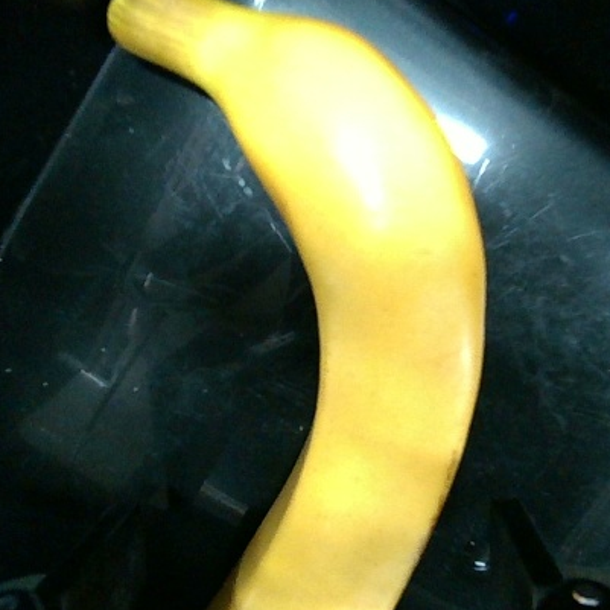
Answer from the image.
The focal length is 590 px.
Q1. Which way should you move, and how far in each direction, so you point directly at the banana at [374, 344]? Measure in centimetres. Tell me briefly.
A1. Move 1.4 centimetres to the right and 5.6 centimetres up.

